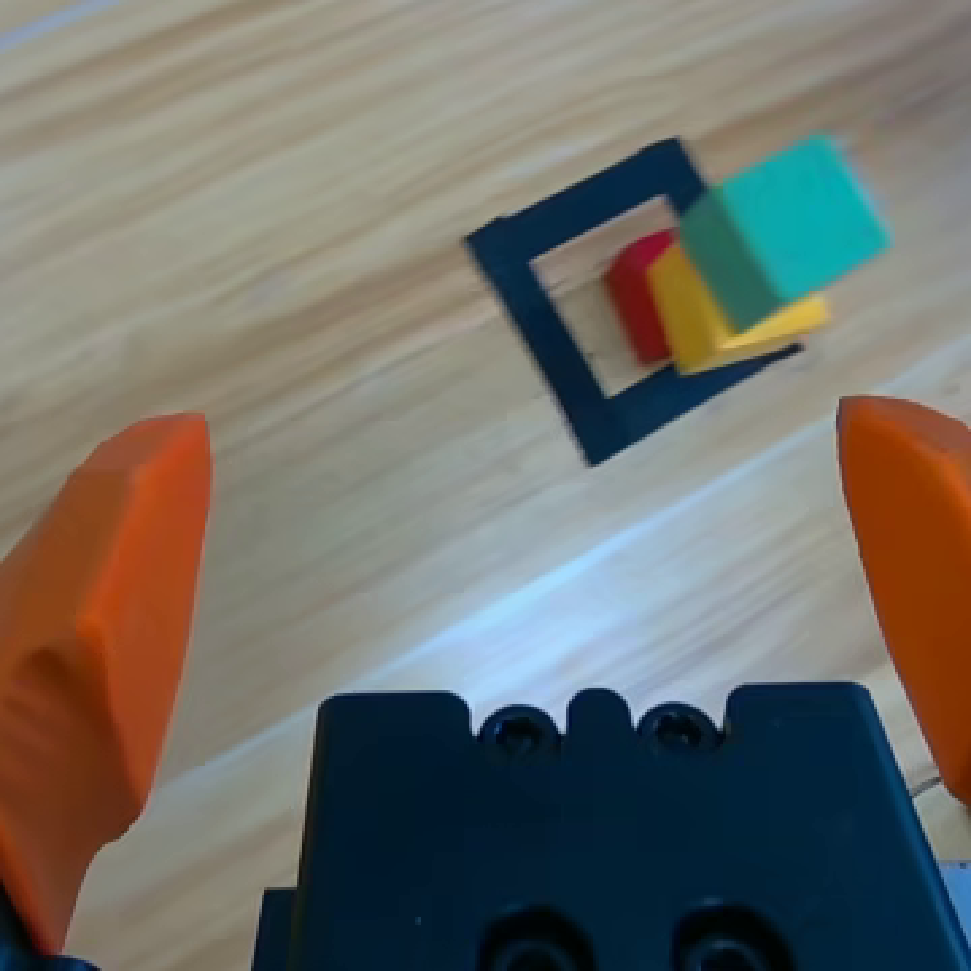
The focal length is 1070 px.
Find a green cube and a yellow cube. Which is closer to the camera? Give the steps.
Green cube: at (778, 230), depth: about 30.4 cm
Yellow cube: at (699, 338), depth: about 36.4 cm
Compare the depths: 30.4 < 36.4
Closer: green cube
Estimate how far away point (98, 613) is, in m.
0.10
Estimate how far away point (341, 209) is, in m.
0.42
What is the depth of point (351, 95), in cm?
42.8
